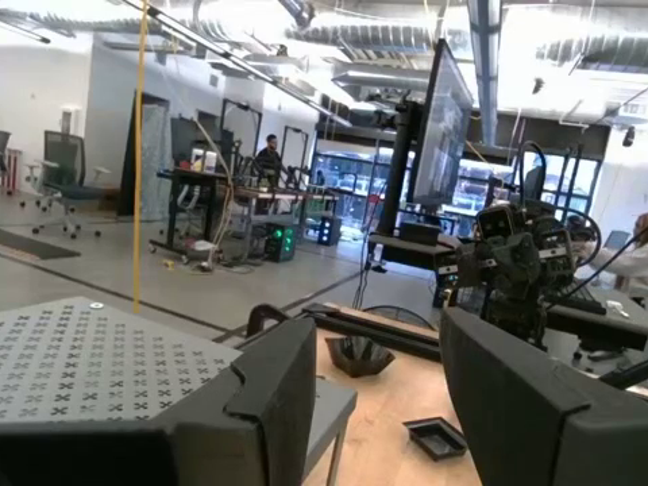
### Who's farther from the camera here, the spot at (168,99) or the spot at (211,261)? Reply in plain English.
That's the spot at (168,99).

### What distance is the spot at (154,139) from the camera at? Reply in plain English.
Maybe 5.27 m.

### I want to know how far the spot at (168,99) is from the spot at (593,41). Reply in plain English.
About 4.62 m apart.

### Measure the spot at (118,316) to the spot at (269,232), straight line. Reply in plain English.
I get 5.30 m.

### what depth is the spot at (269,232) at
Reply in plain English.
It's roughly 5.58 m from the lens.

